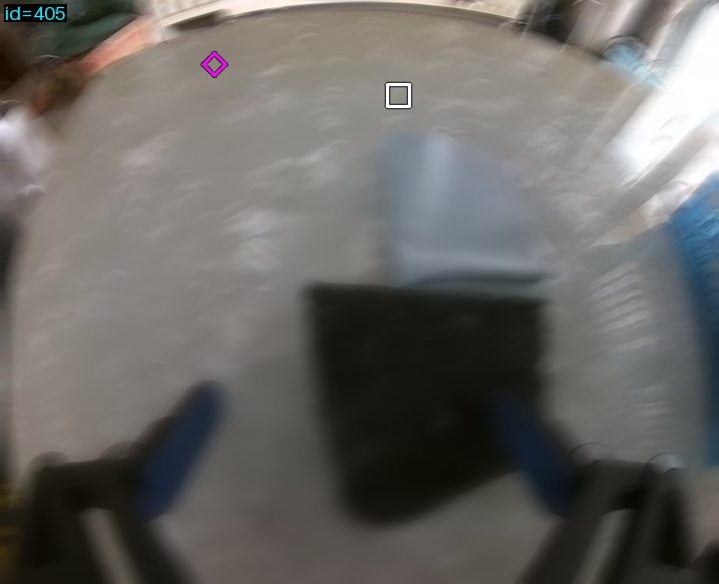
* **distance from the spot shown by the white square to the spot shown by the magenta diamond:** 13.9 cm
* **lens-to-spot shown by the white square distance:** 16.6 cm
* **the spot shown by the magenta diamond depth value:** 17.3 cm
